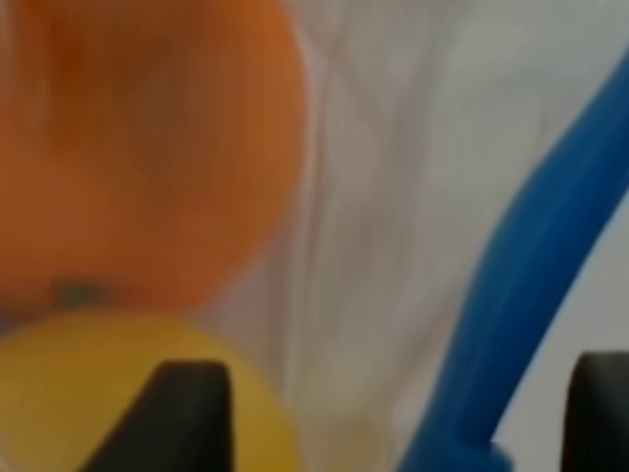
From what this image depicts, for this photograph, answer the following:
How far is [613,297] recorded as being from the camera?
0.754ft

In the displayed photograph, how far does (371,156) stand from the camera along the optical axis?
24.8cm

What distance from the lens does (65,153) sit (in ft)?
0.699

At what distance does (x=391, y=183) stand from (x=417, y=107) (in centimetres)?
1.5

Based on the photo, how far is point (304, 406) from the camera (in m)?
0.239

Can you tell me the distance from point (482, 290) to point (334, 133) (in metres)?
0.038

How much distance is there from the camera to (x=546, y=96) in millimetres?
244

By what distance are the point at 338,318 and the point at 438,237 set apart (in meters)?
0.022

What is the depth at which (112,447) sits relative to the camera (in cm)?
10.5

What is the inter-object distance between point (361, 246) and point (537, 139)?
0.118 ft

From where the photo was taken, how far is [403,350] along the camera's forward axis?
0.240 metres

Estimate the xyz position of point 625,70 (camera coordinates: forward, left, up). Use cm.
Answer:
(24.0, -5.4, 2.8)

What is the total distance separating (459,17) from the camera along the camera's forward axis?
9.92 inches

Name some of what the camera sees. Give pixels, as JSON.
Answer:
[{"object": "orange fruit", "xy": [98, 121]}]

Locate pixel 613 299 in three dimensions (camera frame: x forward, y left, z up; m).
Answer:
(0.230, -0.049, -0.010)
